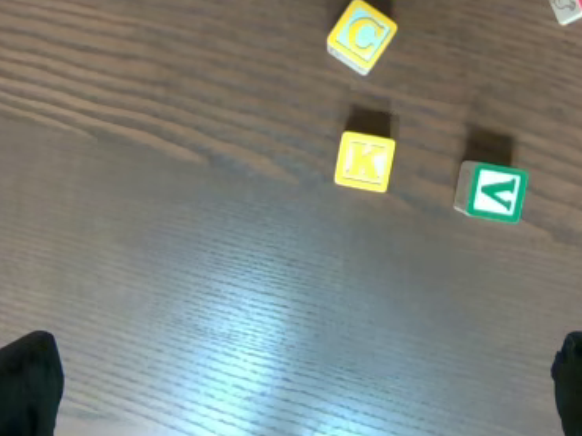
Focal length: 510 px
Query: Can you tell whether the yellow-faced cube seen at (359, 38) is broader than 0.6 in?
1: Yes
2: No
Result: 1
